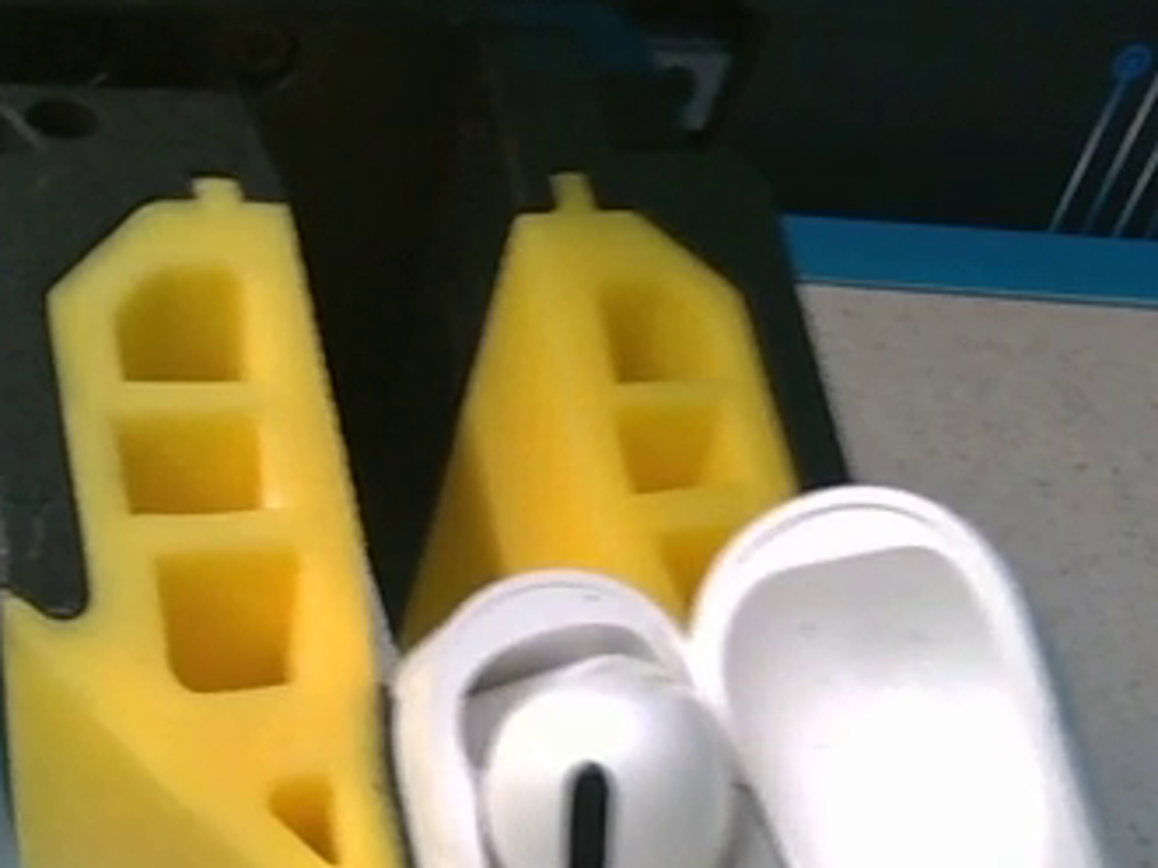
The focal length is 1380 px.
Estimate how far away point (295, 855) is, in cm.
9.1
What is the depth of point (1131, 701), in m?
0.53
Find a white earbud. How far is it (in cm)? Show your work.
Location: (603, 768)
Endpoints: (488, 838), (729, 838)
Span in the image = 729 - 488 = 241 px
Actual span ≈ 1.5 cm
Depth = focal length * actual span / span in the image = 1380 * 1.5 / 241 = 8.6 cm
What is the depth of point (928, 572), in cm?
8.3
